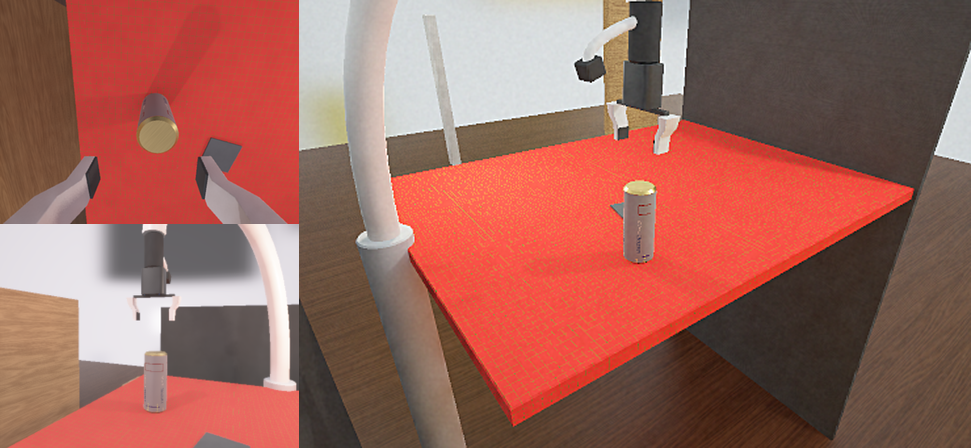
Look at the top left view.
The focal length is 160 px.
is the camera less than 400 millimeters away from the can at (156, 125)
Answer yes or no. yes
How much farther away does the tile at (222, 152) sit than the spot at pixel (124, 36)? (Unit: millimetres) approx. 71 millimeters
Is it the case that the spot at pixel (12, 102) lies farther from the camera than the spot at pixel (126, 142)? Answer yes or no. yes
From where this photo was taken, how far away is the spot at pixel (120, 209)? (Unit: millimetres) approx. 418 millimeters
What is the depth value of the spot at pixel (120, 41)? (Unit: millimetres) approx. 284 millimeters
